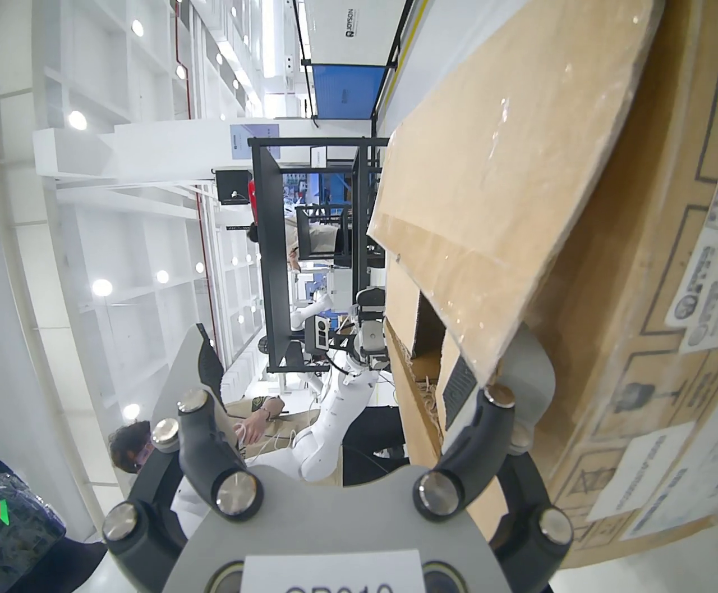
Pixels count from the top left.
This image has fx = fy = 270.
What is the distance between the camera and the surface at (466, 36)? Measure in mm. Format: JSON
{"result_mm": 1449}
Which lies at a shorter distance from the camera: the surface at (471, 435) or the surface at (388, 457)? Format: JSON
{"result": "surface at (471, 435)"}
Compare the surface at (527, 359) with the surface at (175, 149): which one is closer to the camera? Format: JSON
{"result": "surface at (527, 359)"}
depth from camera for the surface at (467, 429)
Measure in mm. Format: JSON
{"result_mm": 69}
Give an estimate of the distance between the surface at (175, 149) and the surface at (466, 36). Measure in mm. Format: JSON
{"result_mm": 3997}
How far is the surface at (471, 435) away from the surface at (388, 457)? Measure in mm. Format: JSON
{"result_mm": 1060}
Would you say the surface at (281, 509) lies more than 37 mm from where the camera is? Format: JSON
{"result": true}
